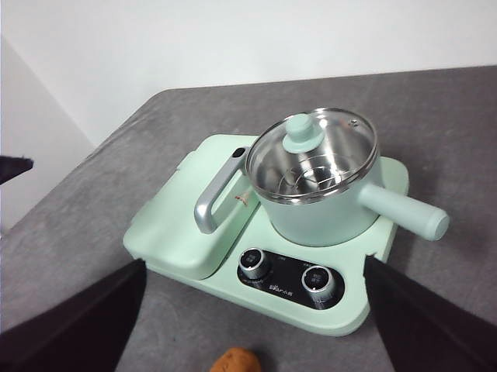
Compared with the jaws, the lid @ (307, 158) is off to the right.
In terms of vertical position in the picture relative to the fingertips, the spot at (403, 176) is further up.
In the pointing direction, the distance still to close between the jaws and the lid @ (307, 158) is 0.276 m.
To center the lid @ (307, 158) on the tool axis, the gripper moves 0.060 m right and 0.043 m down.
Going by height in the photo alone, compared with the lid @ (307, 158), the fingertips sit lower.
